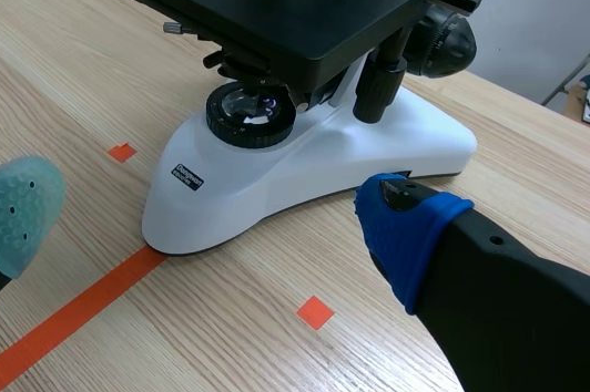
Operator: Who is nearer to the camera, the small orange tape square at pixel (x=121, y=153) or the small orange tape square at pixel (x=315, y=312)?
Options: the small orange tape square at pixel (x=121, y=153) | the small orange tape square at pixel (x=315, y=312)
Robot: the small orange tape square at pixel (x=315, y=312)
